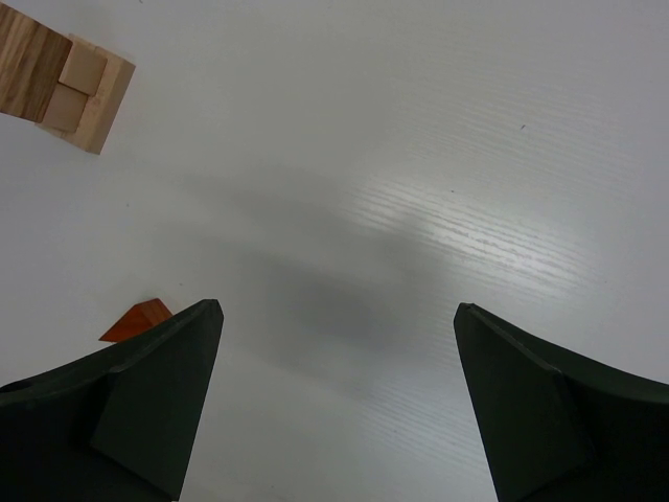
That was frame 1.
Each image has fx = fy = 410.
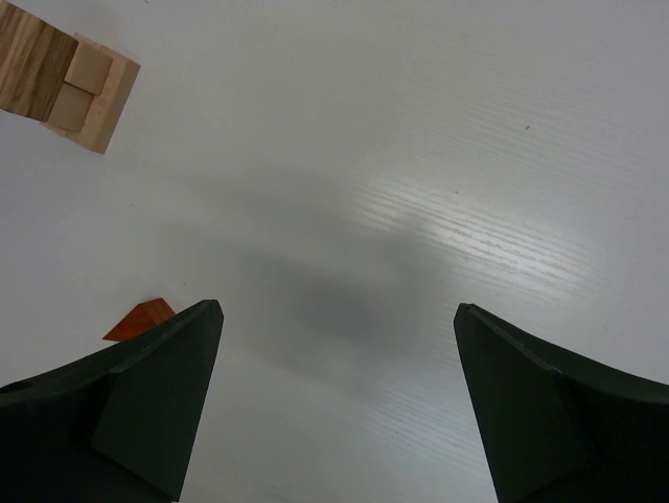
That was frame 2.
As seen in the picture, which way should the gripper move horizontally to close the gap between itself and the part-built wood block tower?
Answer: left
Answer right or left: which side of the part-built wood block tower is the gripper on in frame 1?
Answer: right
